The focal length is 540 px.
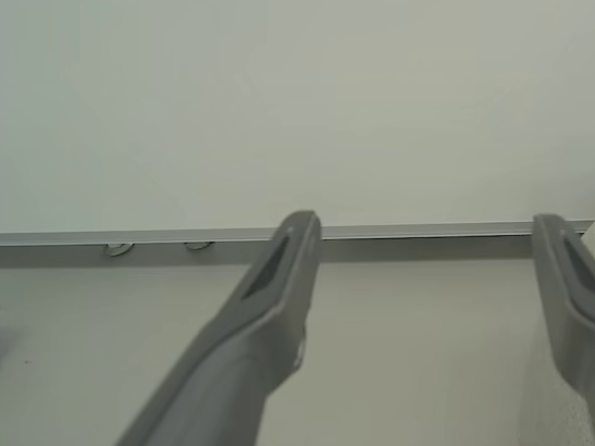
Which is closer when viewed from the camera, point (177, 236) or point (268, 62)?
point (268, 62)

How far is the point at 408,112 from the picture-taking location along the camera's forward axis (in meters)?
0.512

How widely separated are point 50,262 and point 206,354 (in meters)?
0.783

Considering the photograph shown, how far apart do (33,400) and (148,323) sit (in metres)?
0.132

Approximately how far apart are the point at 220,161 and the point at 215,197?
52 millimetres

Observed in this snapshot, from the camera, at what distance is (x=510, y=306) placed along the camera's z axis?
0.588m

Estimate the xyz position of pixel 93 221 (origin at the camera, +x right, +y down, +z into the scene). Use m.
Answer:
(-0.236, -0.003, 0.687)

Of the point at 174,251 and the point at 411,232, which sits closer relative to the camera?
the point at 411,232

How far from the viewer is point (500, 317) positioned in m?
0.579

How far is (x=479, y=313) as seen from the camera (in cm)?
59.1

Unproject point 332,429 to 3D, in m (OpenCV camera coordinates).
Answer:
(0.035, 0.198, 0.530)

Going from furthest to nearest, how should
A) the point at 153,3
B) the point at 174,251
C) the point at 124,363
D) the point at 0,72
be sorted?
the point at 174,251
the point at 124,363
the point at 0,72
the point at 153,3

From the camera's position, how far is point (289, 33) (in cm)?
48.3

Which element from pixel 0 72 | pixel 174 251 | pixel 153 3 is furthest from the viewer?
pixel 174 251

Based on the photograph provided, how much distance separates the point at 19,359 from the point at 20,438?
0.349 feet

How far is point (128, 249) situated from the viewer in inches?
30.95

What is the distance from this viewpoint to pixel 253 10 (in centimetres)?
47.4

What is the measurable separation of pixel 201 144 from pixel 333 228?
17.5 centimetres

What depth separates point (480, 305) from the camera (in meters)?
0.600

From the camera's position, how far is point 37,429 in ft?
1.975

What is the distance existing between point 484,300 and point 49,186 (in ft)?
1.676

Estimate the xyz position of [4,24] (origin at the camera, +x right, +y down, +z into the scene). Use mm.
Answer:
(-265, -183, 530)

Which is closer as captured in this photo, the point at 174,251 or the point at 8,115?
the point at 8,115
